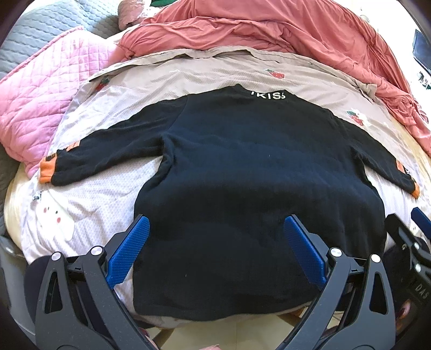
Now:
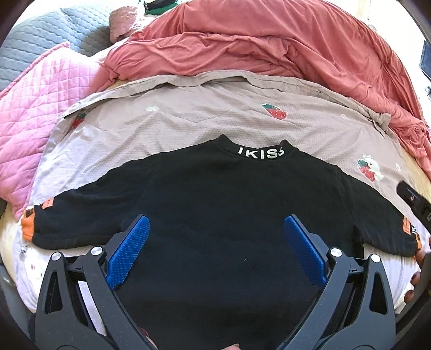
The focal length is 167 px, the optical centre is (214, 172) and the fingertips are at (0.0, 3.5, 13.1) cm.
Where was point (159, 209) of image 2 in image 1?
[194, 125]
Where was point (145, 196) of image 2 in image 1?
[179, 119]
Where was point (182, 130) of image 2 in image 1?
[203, 82]
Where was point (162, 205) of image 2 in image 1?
[196, 123]
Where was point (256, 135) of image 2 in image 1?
[262, 86]
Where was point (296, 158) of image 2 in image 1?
[295, 101]
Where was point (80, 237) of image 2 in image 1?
[113, 158]
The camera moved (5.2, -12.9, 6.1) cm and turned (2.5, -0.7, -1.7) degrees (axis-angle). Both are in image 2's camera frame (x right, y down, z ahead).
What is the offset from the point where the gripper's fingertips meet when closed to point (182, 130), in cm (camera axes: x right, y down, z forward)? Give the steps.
Same point in image 1: (203, 82)
Lens distortion: too large to triangulate
Depth: about 34.0 cm
Right of the camera: about -6.9 cm
Down from the camera: about -8.9 cm
From the fingertips = (right, down, depth) - fingertips = (-6.9, -8.9, 34.0) - (0.0, 3.5, 13.1) = (-6.9, -12.4, 20.9) cm
Would closing now pinch that exact spot? no
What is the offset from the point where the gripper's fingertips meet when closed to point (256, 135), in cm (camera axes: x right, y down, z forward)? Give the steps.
Same point in image 1: (262, 86)
Lens distortion: too large to triangulate
Depth: about 33.4 cm
Right of the camera: about 8.7 cm
Down from the camera: about -7.7 cm
From the fingertips = (right, down, depth) - fingertips = (8.7, -7.7, 33.4) - (0.0, 3.5, 13.1) = (8.7, -11.2, 20.3) cm
Would closing now pinch that exact spot? no
